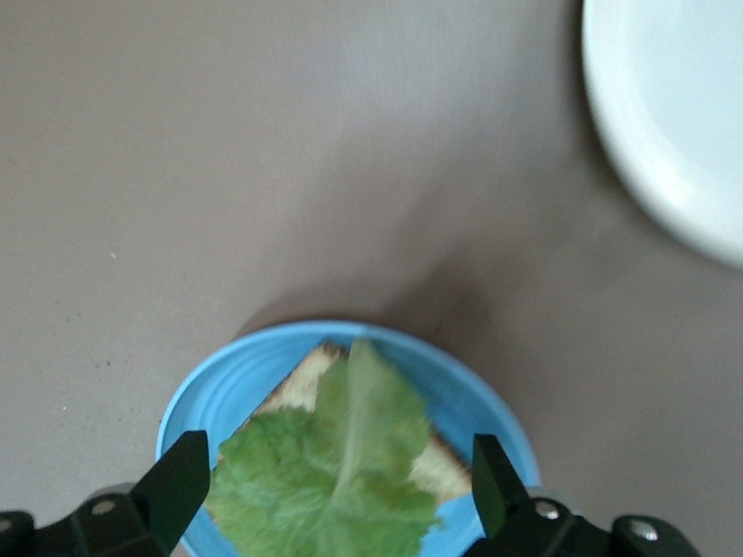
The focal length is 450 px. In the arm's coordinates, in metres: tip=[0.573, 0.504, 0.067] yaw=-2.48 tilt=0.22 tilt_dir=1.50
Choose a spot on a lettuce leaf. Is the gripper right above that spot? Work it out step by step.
Lettuce leaf: pixel (308, 484)
Where the gripper would land: (368, 372)
Gap right in the image ≈ -0.030 m
Gap up in the image ≈ -0.061 m
Image right, in the arm's axes = (cos(yaw), sin(yaw)) = (cos(-2.48), sin(-2.48)) = (-0.789, -0.614)
Image up, in the arm's axes = (-sin(yaw), cos(yaw)) = (0.614, -0.789)
Move = gap right × image right + gap up × image up = -0.030 × (-0.789, -0.614) + (-0.061) × (0.614, -0.789) = (-0.014, 0.067) m
New position = tip + move = (0.573, 0.504) + (-0.014, 0.067) = (0.559, 0.571) m
Distance to move = √((-0.014)² + 0.067²) = 0.068 m
Lined up (within 0.02 m)? 0.068 ≥ 0.02, so no
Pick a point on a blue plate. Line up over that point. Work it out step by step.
Blue plate: pixel (223, 391)
Where the gripper would land: (368, 372)
Gap right in the image ≈ -0.077 m
Gap up in the image ≈ -0.017 m
Image right, in the arm's axes = (cos(yaw), sin(yaw)) = (cos(-2.48), sin(-2.48)) = (-0.789, -0.614)
Image up, in the arm's axes = (-sin(yaw), cos(yaw)) = (0.614, -0.789)
Move = gap right × image right + gap up × image up = -0.077 × (-0.789, -0.614) + (-0.017) × (0.614, -0.789) = (0.050, 0.061) m
New position = tip + move = (0.573, 0.504) + (0.050, 0.061) = (0.623, 0.565) m
Distance to move = √(0.050² + 0.061²) = 0.079 m
Lined up before moving (within 0.02 m)? 0.079 ≥ 0.02, so no
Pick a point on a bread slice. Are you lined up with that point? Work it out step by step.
Bread slice: pixel (439, 472)
Where the gripper would land: (368, 372)
Gap right in the image ≈ 0.037 m
Gap up in the image ≈ -0.059 m
Image right, in the arm's axes = (cos(yaw), sin(yaw)) = (cos(-2.48), sin(-2.48)) = (-0.789, -0.614)
Image up, in the arm's axes = (-sin(yaw), cos(yaw)) = (0.614, -0.789)
Move = gap right × image right + gap up × image up = 0.037 × (-0.789, -0.614) + (-0.059) × (0.614, -0.789) = (-0.065, 0.024) m
New position = tip + move = (0.573, 0.504) + (-0.065, 0.024) = (0.508, 0.528) m
Distance to move = √((-0.065)² + 0.024²) = 0.069 m
Lined up (within 0.02 m)? 0.069 ≥ 0.02, so no
